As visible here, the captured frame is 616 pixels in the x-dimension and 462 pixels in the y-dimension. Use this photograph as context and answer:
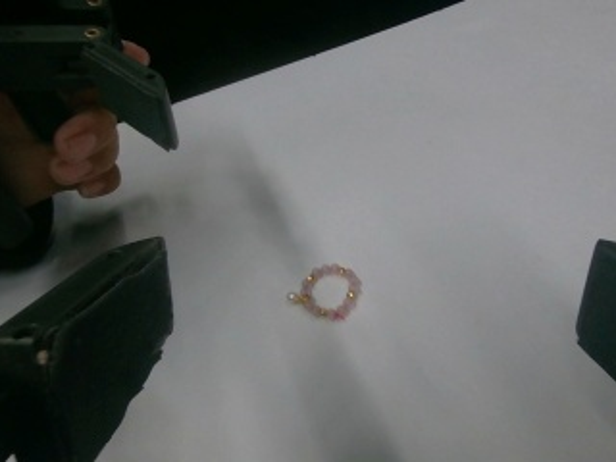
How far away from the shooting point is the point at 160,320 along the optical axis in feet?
0.266

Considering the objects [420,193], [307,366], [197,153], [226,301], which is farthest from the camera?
[197,153]

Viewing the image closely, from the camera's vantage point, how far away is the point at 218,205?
0.240m

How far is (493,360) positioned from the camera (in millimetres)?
149

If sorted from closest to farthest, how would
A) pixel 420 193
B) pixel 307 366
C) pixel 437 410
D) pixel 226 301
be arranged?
pixel 437 410
pixel 307 366
pixel 226 301
pixel 420 193

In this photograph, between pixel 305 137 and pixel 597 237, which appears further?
pixel 305 137

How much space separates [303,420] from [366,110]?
0.199 metres

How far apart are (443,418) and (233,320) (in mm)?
94

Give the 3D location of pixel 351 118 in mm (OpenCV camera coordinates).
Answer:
(29, -74, 274)

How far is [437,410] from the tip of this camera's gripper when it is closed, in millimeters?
70

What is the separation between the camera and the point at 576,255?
0.172 metres

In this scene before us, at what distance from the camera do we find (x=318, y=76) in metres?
0.321

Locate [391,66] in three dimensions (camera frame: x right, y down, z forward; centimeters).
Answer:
(6.3, -12.4, 31.1)

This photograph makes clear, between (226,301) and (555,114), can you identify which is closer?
(226,301)

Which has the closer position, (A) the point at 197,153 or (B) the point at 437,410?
(B) the point at 437,410

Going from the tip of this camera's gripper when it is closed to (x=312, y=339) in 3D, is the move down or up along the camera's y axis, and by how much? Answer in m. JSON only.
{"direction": "down", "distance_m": 0.038}

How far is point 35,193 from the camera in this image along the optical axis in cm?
21.0

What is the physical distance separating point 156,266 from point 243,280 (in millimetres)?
120

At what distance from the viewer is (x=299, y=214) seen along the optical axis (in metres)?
0.222

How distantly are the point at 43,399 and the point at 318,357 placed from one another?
11.9cm

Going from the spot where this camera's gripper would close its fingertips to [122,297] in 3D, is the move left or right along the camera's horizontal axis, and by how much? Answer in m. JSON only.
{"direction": "left", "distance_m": 0.046}

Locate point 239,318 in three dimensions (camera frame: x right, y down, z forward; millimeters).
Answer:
(-30, 38, 185)

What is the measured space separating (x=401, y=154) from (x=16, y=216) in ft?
0.651

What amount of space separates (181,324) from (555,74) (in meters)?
0.272

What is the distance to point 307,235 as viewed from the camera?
21.1 cm

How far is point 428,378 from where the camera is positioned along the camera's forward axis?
0.150 metres

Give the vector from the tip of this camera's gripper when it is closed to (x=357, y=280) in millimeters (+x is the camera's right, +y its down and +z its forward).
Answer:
(7, 15, 74)
